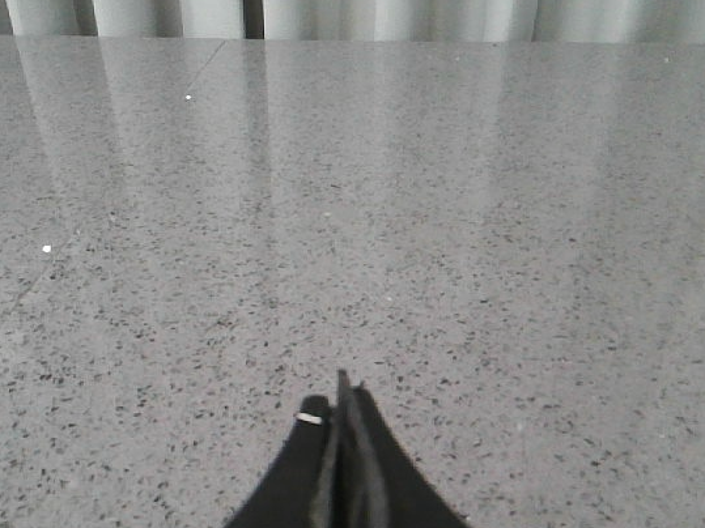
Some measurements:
point <179, 140> to point <166, 416> depth separation ... 20.6 cm
3D dist point <467, 173> to point <424, 455> ... 21.6 cm
nearest pick (point <467, 173>, point <195, 5>) ... point <467, 173>
depth reading for point <199, 196> ... 33.9 cm
true distance point <166, 416> to point <199, 196> ... 16.2 cm
dist point <21, 435> to point <179, 140> ... 25.1 cm
